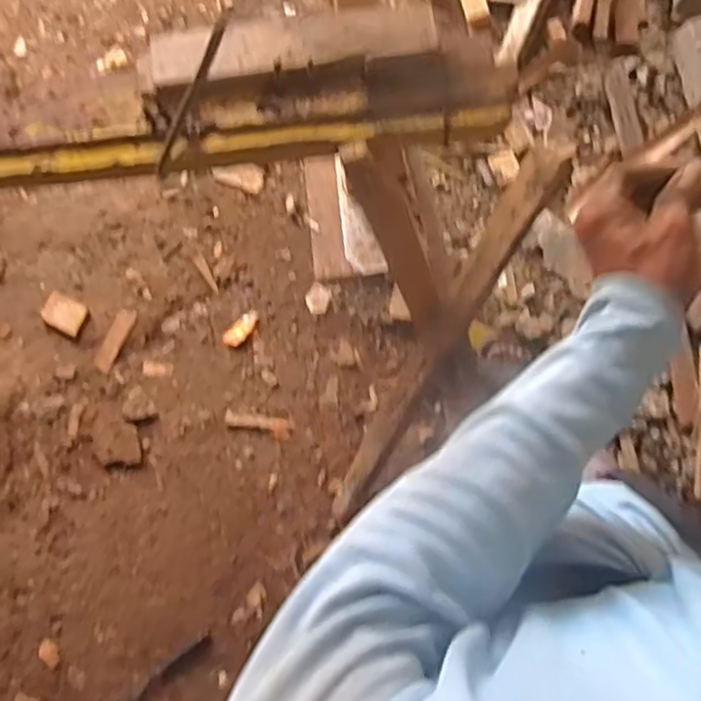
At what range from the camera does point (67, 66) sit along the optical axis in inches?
65.95

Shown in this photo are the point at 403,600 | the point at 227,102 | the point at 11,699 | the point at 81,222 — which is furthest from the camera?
the point at 81,222

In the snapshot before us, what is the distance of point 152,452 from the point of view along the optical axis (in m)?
1.476

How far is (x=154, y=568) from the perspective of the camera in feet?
4.715

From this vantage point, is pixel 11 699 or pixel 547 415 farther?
pixel 11 699

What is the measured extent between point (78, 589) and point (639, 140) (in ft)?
4.938

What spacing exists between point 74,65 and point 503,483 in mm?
1673

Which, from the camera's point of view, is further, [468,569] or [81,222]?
[81,222]

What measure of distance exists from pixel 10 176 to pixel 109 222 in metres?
0.810

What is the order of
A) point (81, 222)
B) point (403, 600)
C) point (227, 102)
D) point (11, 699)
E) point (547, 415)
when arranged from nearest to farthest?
point (403, 600) < point (547, 415) < point (227, 102) < point (11, 699) < point (81, 222)

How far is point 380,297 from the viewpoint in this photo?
1.547 m

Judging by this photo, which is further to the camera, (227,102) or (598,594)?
(227,102)

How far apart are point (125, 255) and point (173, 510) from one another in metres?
0.557

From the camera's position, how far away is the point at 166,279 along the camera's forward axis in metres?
1.541

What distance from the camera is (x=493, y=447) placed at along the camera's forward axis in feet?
1.438

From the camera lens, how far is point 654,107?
5.181ft

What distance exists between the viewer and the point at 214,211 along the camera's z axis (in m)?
1.583

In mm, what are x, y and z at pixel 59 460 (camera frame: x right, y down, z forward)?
(-598, 221, 1472)

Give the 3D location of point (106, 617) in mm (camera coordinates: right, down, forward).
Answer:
(-469, 505, 1410)

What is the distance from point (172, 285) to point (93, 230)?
0.229 metres

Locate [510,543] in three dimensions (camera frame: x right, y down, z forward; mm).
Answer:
(94, 110, 427)

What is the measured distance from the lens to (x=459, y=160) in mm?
1564

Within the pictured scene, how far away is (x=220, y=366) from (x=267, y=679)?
1186mm
